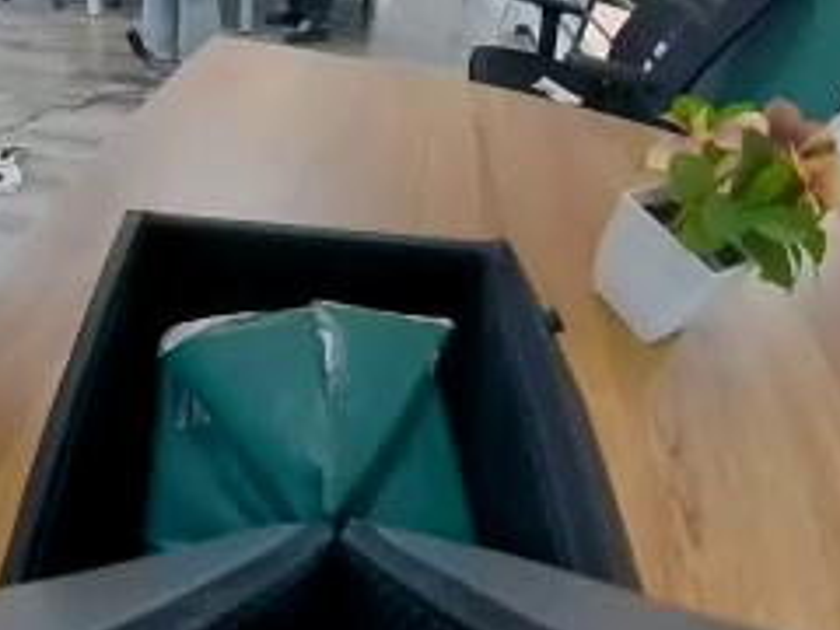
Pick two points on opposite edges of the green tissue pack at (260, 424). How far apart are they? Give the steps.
Actual size: about 7.6 cm
Endpoints: (156, 427), (447, 420)
Apparent size = sqrt((447 - 156)^2 + (427 - 420)^2) = 291 px
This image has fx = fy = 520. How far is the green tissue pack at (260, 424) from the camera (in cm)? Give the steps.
Distance = focal length * actual size / apparent size = 520 * 7.6 / 291 = 13.6 cm
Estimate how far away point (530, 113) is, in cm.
47.1
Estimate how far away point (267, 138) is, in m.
0.377
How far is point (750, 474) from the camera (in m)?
0.226
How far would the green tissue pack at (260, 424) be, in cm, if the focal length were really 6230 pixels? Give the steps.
Distance = focal length * actual size / apparent size = 6230 * 7.6 / 291 = 162.7 cm
